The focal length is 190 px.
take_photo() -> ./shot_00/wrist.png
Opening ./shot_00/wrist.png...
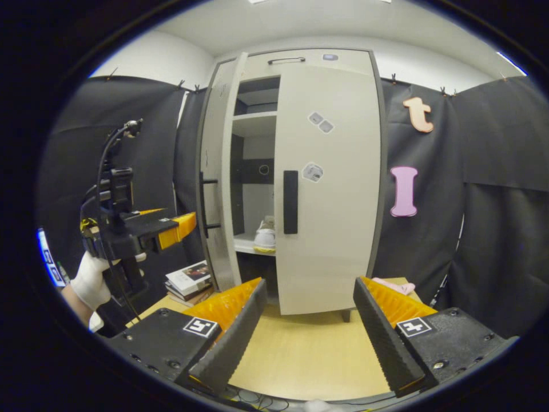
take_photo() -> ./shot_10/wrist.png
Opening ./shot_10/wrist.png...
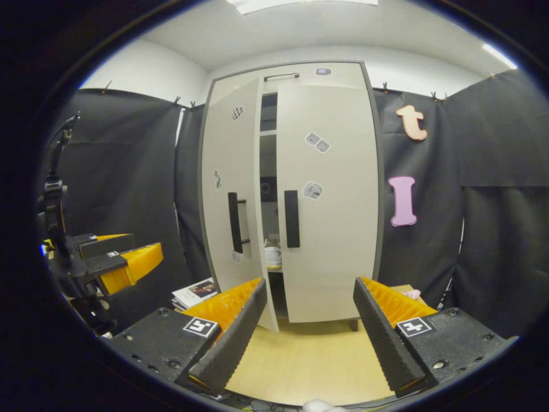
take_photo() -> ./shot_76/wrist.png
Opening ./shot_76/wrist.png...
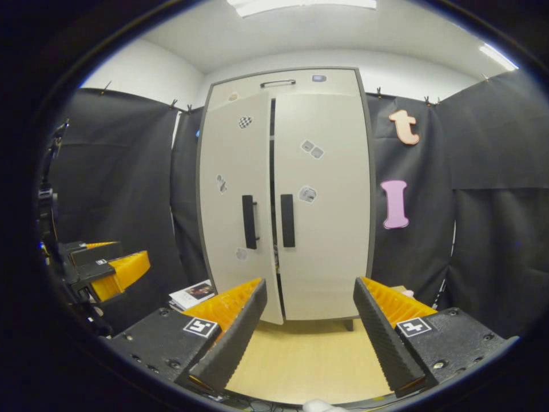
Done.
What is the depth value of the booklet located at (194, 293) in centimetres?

67.5

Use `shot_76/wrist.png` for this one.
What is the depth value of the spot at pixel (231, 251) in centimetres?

49.7

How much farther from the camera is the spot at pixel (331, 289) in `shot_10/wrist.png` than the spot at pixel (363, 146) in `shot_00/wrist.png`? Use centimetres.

7.2

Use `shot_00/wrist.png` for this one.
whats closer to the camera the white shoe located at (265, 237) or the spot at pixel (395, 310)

spot at pixel (395, 310)

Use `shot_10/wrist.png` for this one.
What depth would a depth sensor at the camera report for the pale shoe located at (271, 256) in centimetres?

52.0

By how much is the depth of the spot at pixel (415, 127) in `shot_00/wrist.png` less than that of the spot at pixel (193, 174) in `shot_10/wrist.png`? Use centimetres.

35.5

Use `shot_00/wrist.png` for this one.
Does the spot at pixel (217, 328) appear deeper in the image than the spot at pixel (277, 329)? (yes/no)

No

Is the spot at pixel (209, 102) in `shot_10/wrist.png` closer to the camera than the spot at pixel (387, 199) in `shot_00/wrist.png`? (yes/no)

Yes

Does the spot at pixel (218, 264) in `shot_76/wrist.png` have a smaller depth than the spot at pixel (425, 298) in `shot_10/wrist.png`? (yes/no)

Yes

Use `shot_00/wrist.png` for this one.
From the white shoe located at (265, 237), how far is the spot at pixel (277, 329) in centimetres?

38.7

